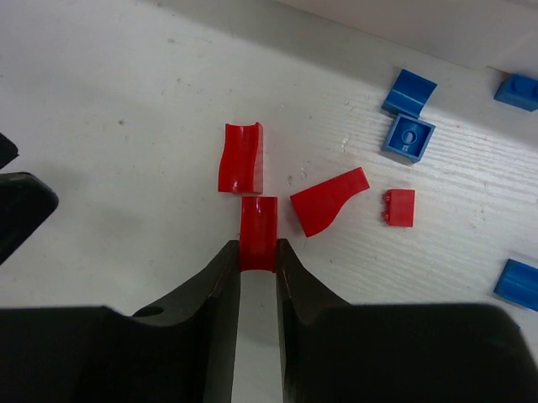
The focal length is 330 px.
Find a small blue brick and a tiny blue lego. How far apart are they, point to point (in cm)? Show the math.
Small blue brick: at (412, 90), depth ≈ 13.9 cm
Tiny blue lego: at (518, 90), depth ≈ 12.8 cm
Difference in the image plane ≈ 3.7 cm
Depth difference = 13.9 − 12.8 = 1.1 cm
Straight-line distance = √(difference in the image plane² + depth difference²) = √(3.7² + 1.1²) = 3.9 cm
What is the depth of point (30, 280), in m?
0.183
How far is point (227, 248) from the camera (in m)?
0.129
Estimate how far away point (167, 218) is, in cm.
16.7
